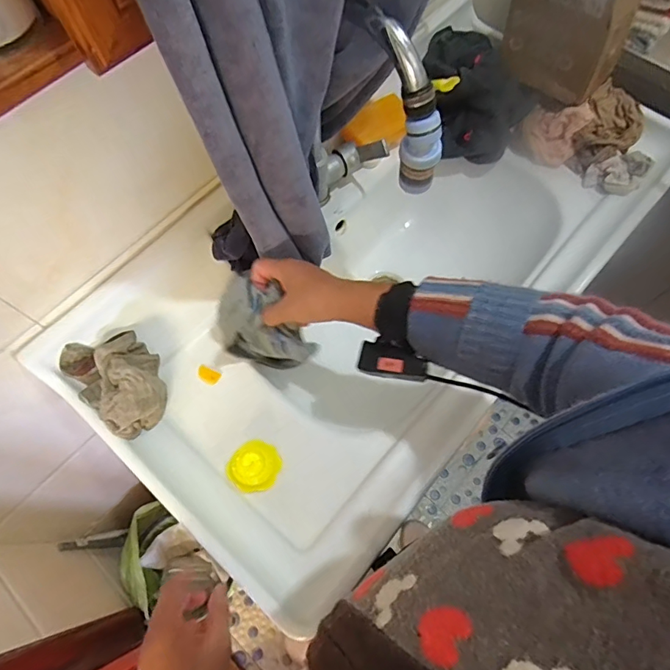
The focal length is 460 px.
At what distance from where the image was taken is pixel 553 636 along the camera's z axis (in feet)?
0.548

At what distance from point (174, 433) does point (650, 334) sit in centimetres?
52.9

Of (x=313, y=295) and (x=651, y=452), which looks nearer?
(x=651, y=452)

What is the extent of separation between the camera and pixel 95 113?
0.450m

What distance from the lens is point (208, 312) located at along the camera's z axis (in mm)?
650

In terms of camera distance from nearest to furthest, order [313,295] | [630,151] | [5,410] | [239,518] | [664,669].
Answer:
[664,669], [313,295], [239,518], [5,410], [630,151]

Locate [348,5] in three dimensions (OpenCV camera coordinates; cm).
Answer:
(1.2, -30.1, 42.6)

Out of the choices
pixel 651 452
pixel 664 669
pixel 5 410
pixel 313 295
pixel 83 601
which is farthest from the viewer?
pixel 83 601

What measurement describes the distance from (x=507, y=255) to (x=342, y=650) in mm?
727

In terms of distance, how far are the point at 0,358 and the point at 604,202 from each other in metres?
0.881

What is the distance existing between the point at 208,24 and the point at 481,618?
0.375 meters

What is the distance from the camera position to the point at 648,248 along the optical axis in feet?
3.406

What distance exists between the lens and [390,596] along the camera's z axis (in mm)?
243

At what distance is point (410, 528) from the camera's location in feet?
4.026

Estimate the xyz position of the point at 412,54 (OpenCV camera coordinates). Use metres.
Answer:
(0.070, -0.255, 0.423)

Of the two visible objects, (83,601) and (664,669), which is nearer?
(664,669)

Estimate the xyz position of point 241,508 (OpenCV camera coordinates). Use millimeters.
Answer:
(-112, 210, 557)

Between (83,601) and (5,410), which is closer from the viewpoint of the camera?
(5,410)

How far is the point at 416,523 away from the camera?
123.4cm

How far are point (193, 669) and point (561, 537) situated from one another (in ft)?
1.196

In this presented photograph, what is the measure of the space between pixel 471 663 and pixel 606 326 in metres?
0.231

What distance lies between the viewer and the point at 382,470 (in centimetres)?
57.2

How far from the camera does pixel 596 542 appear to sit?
0.604 ft
